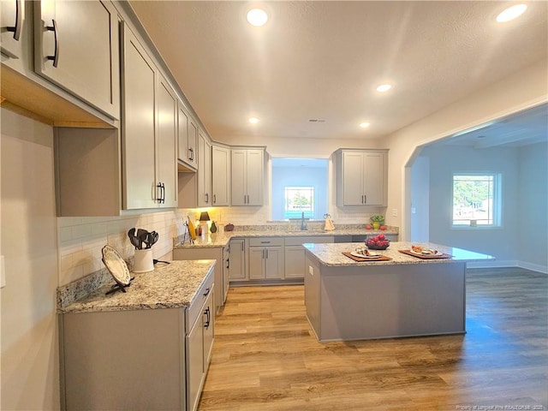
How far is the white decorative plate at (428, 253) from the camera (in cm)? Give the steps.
Endpoints: (409, 251), (441, 252)
Physical size ~ 33.1 cm
Size in the image = sqrt((441 - 409)**2 + (252 - 251)**2) = 32 px
Focal length ~ 240 px
Depth = focal length * physical size / size in the image = 240 * 33.1 / 32 = 248.2 cm
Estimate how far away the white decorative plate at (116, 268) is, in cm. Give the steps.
Endpoints: (103, 246), (128, 285)
Physical size ~ 30.3 cm
Size in the image = sqrt((128 - 103)**2 + (285 - 246)**2) = 46 px
Depth = focal length * physical size / size in the image = 240 * 30.3 / 46 = 158.1 cm
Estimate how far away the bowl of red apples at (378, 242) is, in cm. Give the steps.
Endpoints: (364, 242), (389, 242)
Physical size ~ 28.0 cm
Size in the image = 389 - 364 = 25 px
Depth = focal length * physical size / size in the image = 240 * 28.0 / 25 = 268.8 cm
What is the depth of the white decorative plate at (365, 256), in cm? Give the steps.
Endpoints: (350, 253), (380, 256)
Physical size ~ 30.8 cm
Size in the image = sqrt((380 - 350)**2 + (256 - 253)**2) = 30 px
Depth = focal length * physical size / size in the image = 240 * 30.8 / 30 = 246.4 cm
